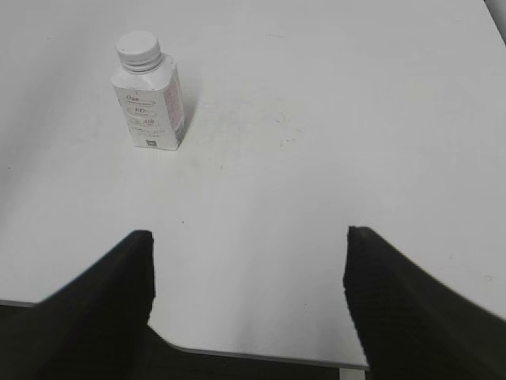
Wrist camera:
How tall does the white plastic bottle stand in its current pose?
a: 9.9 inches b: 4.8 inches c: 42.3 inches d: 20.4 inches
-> b
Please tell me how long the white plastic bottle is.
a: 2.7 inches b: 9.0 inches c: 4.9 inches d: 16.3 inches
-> c
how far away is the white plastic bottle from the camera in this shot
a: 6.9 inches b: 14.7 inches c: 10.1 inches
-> b
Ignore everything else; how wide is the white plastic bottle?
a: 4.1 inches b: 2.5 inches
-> b
